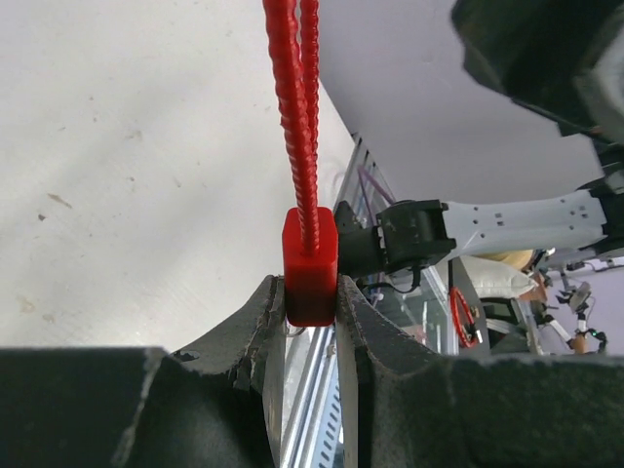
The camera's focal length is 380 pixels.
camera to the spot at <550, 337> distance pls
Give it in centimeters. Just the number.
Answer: 290.1
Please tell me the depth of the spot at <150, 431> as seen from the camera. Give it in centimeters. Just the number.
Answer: 3.3
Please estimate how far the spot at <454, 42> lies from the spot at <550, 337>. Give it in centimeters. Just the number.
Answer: 300.7
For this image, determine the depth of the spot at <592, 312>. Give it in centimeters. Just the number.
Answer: 298.1
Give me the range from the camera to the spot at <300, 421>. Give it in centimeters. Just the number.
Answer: 37.7
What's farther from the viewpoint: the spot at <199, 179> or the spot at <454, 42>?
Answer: spot at <454, 42>
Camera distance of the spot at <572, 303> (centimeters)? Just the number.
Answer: 283.4
